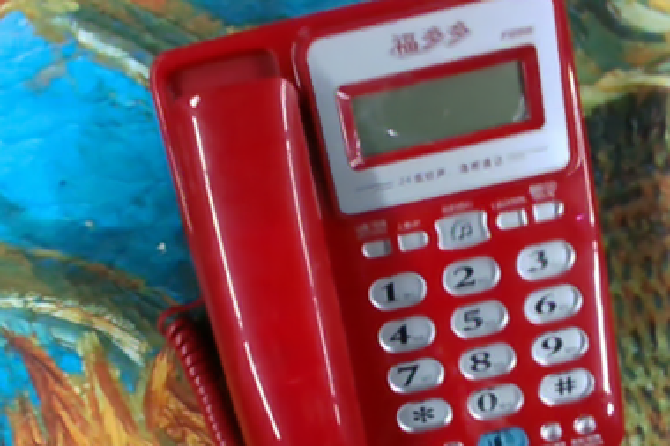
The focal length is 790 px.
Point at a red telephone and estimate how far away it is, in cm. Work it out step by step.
Pixel: (372, 120)
Endpoints: (197, 277), (597, 217)
Size in the image = √((597 - 197)² + (277 - 217)²) = 404 px
Actual size ≈ 16.1 cm
Distance = focal length × actual size / size in the image = 790 × 16.1 / 404 = 31.5 cm
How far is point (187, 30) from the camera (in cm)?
36.2
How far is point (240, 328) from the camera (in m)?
0.308
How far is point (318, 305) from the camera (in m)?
0.306
